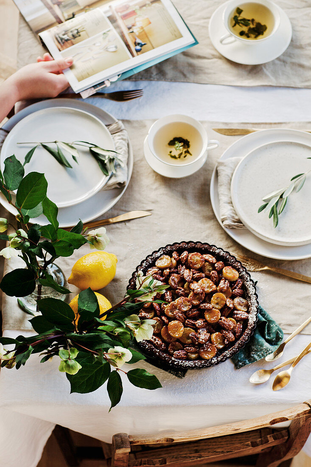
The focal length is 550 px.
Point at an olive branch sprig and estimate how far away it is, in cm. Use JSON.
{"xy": [69, 148], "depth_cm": 113.0}
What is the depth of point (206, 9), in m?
1.281
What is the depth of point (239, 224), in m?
1.118
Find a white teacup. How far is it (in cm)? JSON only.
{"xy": [184, 132], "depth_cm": 116.1}
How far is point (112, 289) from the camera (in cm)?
110.3
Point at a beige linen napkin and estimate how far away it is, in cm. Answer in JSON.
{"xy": [226, 194], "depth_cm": 114.0}
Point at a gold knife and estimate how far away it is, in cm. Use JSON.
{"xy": [115, 219], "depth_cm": 114.7}
